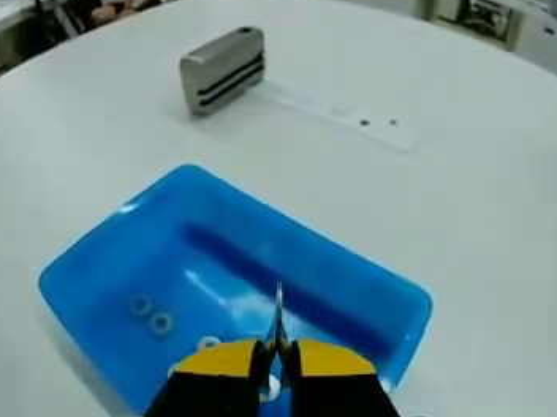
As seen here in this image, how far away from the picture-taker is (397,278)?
0.498ft

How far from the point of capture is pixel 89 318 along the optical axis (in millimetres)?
170

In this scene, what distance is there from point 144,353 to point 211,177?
112mm

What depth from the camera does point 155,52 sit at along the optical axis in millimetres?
473

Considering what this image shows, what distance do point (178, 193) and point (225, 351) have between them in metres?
0.128

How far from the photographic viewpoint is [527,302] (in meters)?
0.189

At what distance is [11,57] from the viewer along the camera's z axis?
1.769 meters

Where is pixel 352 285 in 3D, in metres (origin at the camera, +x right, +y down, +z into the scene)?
(0.038, 0.040, 0.168)

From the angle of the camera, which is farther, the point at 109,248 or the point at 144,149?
the point at 144,149

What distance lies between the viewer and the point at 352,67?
435mm

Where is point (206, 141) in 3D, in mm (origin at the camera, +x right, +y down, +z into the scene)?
(-68, -63, 306)

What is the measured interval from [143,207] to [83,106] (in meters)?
0.272

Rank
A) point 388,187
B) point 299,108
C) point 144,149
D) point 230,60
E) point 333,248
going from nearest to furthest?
point 333,248 < point 388,187 < point 144,149 < point 230,60 < point 299,108

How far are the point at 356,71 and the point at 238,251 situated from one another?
0.329 m

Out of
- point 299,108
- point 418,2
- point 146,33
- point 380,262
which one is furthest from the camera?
point 418,2

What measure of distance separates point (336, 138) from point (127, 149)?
7.98 inches

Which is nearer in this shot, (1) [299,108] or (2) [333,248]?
(2) [333,248]

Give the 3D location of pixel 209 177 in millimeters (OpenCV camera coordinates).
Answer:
(-41, -18, 196)

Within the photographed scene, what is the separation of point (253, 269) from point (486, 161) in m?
0.260

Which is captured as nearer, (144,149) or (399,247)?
(399,247)

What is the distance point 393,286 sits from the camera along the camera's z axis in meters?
0.152

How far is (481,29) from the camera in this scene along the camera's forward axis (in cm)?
319.9

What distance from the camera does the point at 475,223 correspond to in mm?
241
